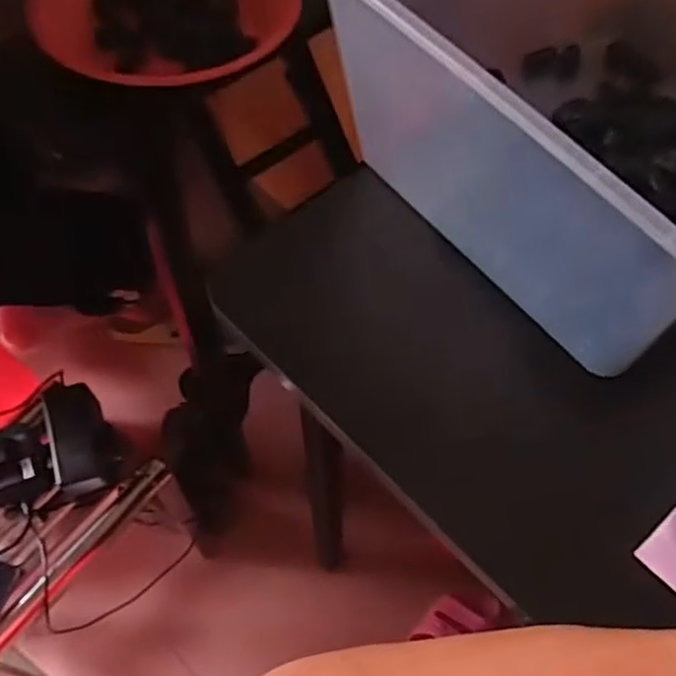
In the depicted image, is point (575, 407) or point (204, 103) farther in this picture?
point (204, 103)

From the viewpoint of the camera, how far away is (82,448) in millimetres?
813

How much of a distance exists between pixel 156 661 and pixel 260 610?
17.3 cm

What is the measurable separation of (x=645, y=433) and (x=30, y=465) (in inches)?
26.58

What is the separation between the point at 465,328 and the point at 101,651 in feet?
2.550

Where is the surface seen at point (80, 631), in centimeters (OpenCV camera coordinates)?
(-37.7, 43.6, 98.7)

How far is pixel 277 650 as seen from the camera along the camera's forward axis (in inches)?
41.90

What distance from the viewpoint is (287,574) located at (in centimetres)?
109.1

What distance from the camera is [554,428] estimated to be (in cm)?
54.1

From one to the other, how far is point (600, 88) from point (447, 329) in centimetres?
21.9

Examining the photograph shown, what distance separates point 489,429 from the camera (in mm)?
577

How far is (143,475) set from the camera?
0.848 metres

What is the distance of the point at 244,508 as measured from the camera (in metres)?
1.047

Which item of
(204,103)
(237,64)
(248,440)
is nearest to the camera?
(237,64)

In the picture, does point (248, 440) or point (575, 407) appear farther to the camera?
point (248, 440)

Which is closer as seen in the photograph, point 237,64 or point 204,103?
point 237,64

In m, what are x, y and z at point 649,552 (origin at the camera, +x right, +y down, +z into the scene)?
(0.167, 0.115, 0.342)

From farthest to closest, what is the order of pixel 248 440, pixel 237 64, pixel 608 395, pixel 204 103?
pixel 248 440 > pixel 204 103 > pixel 237 64 > pixel 608 395

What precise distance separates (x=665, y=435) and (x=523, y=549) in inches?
6.08

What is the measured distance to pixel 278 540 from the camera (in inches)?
42.44

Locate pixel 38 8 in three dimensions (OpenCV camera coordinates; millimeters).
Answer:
(-217, -235, 571)

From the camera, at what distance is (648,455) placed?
481mm

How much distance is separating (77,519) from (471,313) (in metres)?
0.547
